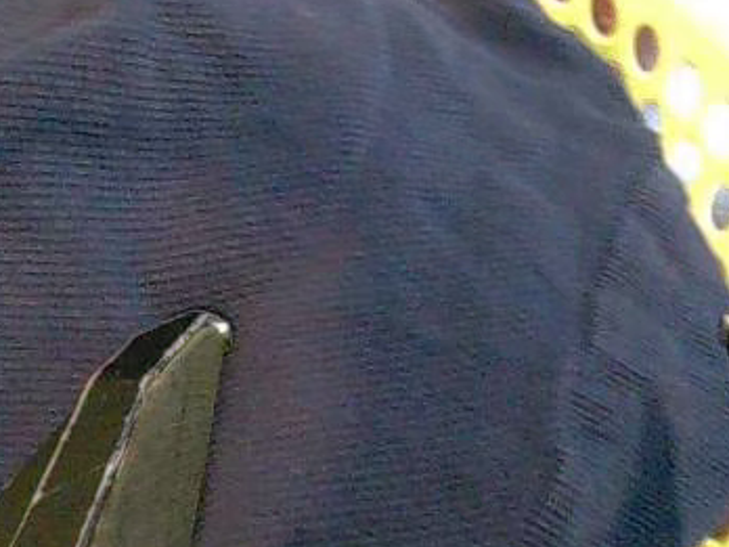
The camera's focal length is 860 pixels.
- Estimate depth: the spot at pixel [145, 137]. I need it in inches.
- Approx. 4.3in
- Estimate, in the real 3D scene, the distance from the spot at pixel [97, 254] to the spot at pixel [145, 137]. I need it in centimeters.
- Approx. 1.6cm
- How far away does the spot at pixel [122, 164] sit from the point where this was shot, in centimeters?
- Approx. 10.9cm
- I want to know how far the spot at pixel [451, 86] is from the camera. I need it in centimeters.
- Approx. 13.8cm
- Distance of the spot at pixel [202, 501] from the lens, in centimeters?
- Approx. 10.0cm
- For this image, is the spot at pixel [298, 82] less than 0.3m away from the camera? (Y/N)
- Y
